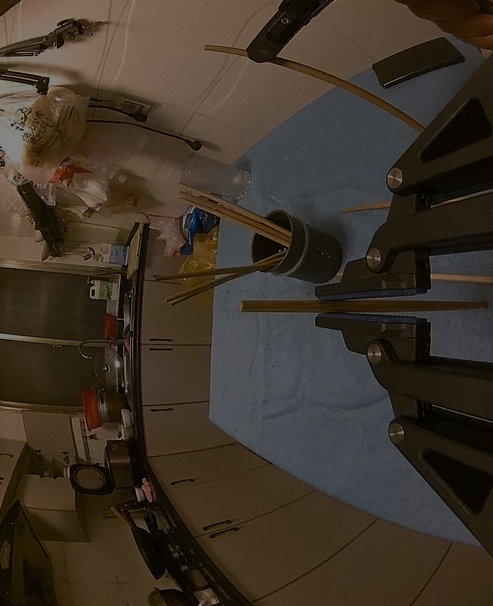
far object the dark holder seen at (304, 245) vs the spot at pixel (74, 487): the spot at pixel (74, 487)
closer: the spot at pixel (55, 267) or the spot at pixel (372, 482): the spot at pixel (372, 482)
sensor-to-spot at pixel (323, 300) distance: 11.7 centimeters
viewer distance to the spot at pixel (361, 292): 8.7 centimeters
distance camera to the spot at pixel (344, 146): 33.5 centimeters
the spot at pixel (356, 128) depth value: 31.4 centimeters
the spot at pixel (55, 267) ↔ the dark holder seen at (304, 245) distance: 201.1 centimeters
